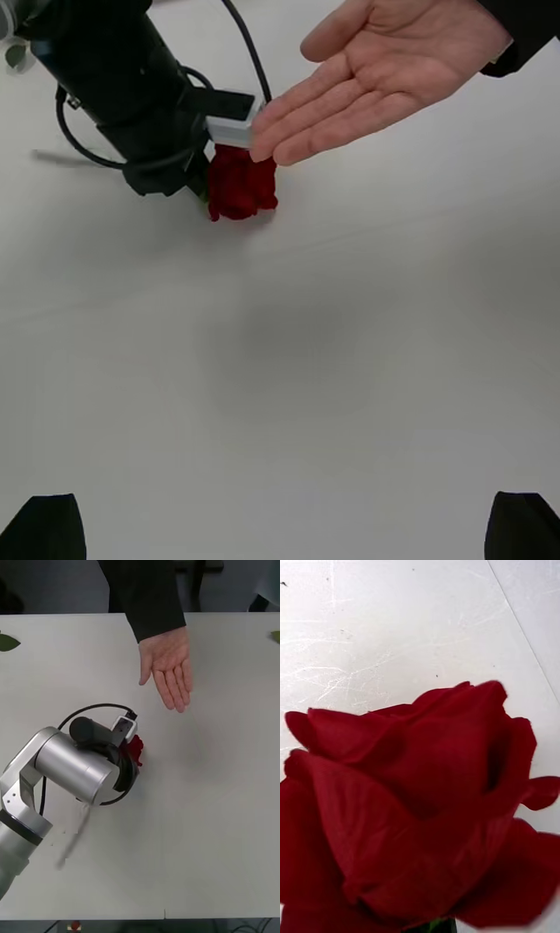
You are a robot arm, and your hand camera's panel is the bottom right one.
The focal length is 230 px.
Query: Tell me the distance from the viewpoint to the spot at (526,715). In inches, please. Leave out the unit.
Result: 4.1
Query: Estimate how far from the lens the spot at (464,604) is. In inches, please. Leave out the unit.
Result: 4.0
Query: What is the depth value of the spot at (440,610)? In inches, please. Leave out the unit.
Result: 3.9
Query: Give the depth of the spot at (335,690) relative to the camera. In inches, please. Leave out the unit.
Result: 3.9
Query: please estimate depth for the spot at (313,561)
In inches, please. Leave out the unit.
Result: 3.8
